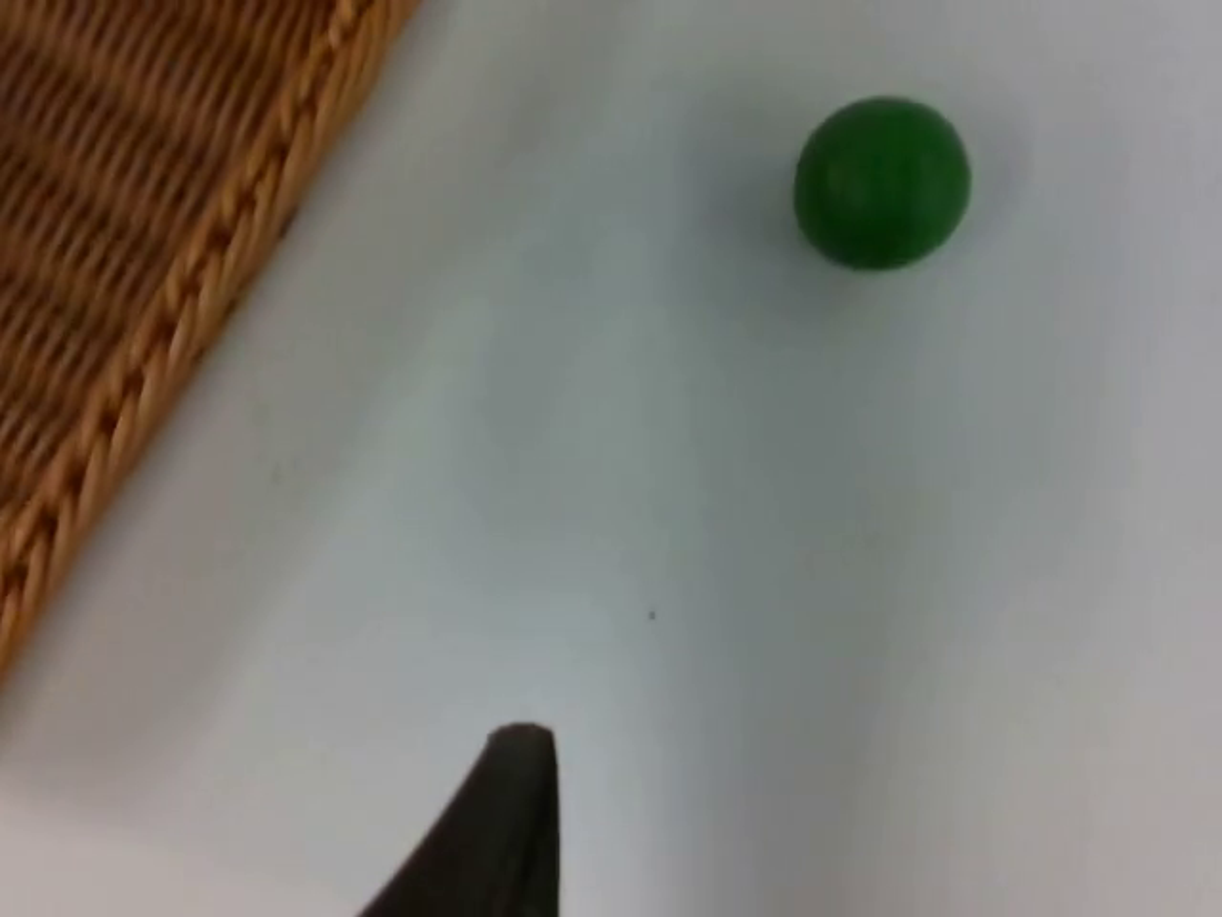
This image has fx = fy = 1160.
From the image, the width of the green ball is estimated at 4.3 centimetres.
